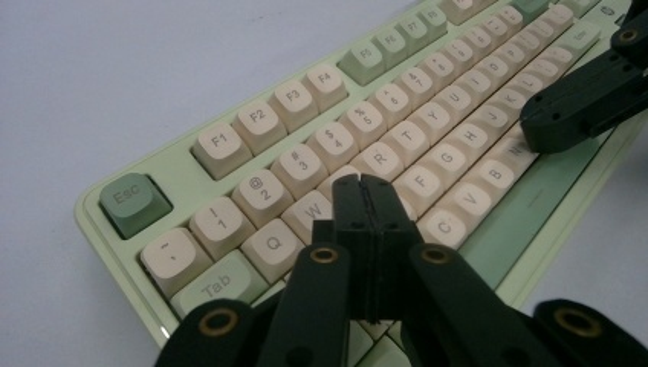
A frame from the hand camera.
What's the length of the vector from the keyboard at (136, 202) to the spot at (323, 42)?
16.9 cm
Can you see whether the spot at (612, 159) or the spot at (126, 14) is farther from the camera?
the spot at (126, 14)
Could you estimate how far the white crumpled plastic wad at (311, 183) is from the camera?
I don't see any white crumpled plastic wad in this image.
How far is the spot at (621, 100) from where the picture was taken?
12.4 cm
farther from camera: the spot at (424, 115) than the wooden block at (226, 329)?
I don't see any wooden block in this image.
